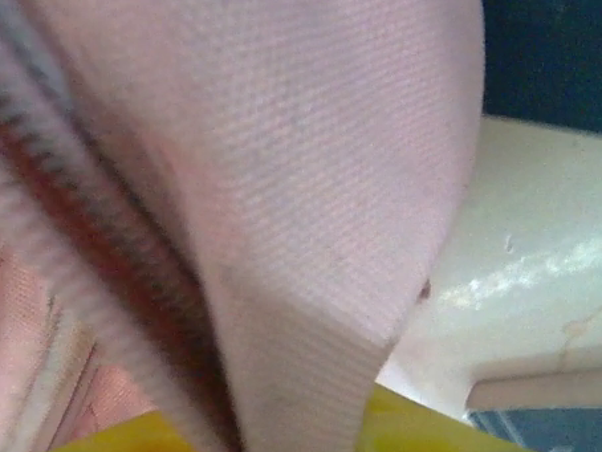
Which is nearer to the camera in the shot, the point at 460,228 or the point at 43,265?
the point at 43,265

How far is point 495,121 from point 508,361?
0.201ft

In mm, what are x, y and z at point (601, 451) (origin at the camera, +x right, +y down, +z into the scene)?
(68, 51, 119)

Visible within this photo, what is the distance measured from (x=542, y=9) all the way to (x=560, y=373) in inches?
3.25

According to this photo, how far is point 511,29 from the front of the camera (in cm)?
8.0

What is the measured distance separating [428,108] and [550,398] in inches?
3.55

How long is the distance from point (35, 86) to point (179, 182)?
1.6 cm

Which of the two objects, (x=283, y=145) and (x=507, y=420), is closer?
(x=283, y=145)

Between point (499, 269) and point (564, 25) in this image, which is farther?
point (499, 269)

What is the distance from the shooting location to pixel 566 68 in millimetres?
80

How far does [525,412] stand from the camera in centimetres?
12.2

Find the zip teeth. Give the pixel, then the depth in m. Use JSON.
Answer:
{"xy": [24, 220], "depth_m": 0.045}

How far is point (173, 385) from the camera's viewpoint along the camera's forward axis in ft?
0.17

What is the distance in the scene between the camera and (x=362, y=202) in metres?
0.06

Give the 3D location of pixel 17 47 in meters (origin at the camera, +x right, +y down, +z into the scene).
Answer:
(-0.026, -0.016, 0.046)

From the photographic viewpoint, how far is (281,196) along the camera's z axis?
5.0 cm

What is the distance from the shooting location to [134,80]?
45 millimetres

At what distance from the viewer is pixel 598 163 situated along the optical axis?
9.1 cm
